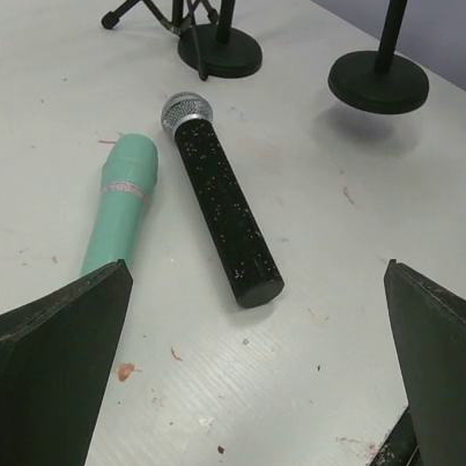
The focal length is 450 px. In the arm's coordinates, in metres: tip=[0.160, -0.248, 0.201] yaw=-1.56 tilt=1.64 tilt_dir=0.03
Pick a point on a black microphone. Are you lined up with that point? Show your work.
Black microphone: pixel (248, 264)
Where the gripper would land, going straight down: (200, 452)
Gap right in the image ≈ 0.018 m
Gap up in the image ≈ 0.124 m
Image right, in the arm's axes = (cos(yaw), sin(yaw)) = (cos(-1.56), sin(-1.56)) = (0.011, -1.000)
Image up, in the arm's axes = (-sin(yaw), cos(yaw)) = (1.000, 0.011)
Move = gap right × image right + gap up × image up = 0.018 × (0.011, -1.000) + 0.124 × (1.000, 0.011) = (0.124, -0.017) m
Target = tip + move = (0.160, -0.248) + (0.124, -0.017) = (0.284, -0.265) m
Distance to move = √(0.124² + (-0.017)²) = 0.125 m
Lined up (within 0.02 m)? 0.125 ≥ 0.02, so no
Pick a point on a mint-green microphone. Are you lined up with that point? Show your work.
Mint-green microphone: pixel (130, 169)
Where the gripper would land, going straight down: (200, 452)
Gap right in the image ≈ -0.084 m
Gap up in the image ≈ 0.195 m
Image right, in the arm's axes = (cos(yaw), sin(yaw)) = (cos(-1.56), sin(-1.56)) = (0.011, -1.000)
Image up, in the arm's axes = (-sin(yaw), cos(yaw)) = (1.000, 0.011)
Move = gap right × image right + gap up × image up = -0.084 × (0.011, -1.000) + 0.195 × (1.000, 0.011) = (0.194, 0.086) m
Target = tip + move = (0.160, -0.248) + (0.194, 0.086) = (0.354, -0.162) m
Distance to move = √(0.194² + 0.086²) = 0.212 m
Lined up (within 0.02 m)? 0.212 ≥ 0.02, so no
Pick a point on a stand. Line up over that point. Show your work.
Stand: pixel (382, 82)
Where the gripper would land, going straight down: (200, 452)
Gap right in the image ≈ 0.144 m
Gap up in the image ≈ 0.347 m
Image right, in the arm's axes = (cos(yaw), sin(yaw)) = (cos(-1.56), sin(-1.56)) = (0.011, -1.000)
Image up, in the arm's axes = (-sin(yaw), cos(yaw)) = (1.000, 0.011)
Move = gap right × image right + gap up × image up = 0.144 × (0.011, -1.000) + 0.347 × (1.000, 0.011) = (0.349, -0.140) m
Target = tip + move = (0.160, -0.248) + (0.349, -0.140) = (0.509, -0.388) m
Distance to move = √(0.349² + (-0.140)²) = 0.376 m
Lined up already (within 0.02 m)? 0.376 ≥ 0.02, so no
